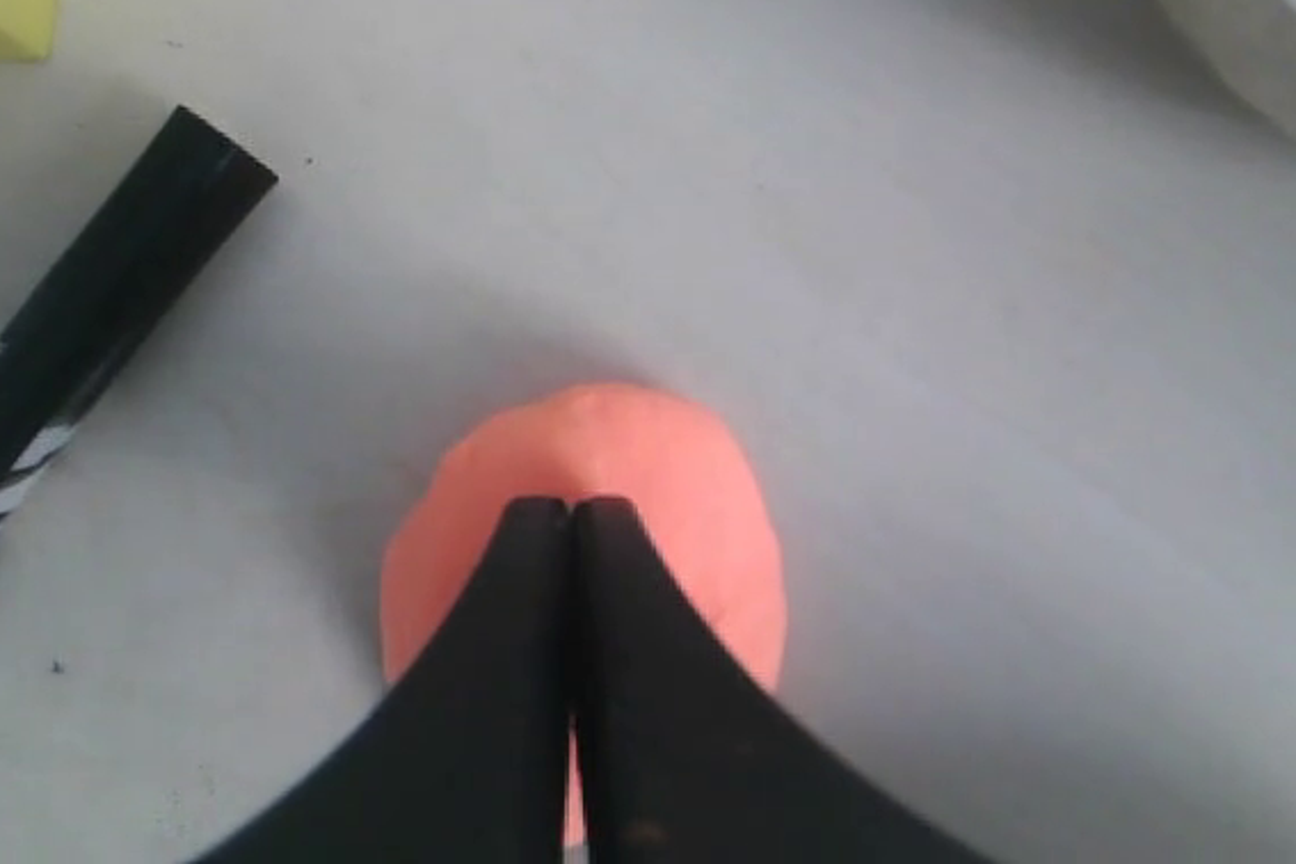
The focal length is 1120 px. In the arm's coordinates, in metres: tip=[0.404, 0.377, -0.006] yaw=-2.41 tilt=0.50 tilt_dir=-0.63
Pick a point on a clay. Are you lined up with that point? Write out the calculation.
Clay: at (677, 476)
Going straight down, the gripper lands at: (590, 560)
Offset right in the picture ≈ 0.011 m
Offset up in the picture ≈ 0.011 m
Picture right, in the arm's axes = (cos(yaw), sin(yaw)) = (cos(-2.41), sin(-2.41)) = (-0.744, -0.668)
Picture up, in the arm's axes = (-sin(yaw), cos(yaw)) = (0.668, -0.744)
Move = offset right * picture right + offset up * picture up = 0.011 * (-0.744, -0.668) + 0.011 * (0.668, -0.744) = (-0.001, -0.016) m
Goal = tip + move = (0.404, 0.377) + (-0.001, -0.016) = (0.403, 0.361) m
Distance to move = sqrt((-0.001)^2 + (-0.016)^2) = 0.016 m
Lined up (within 0.02 m)? 0.016 < 0.02, so yes
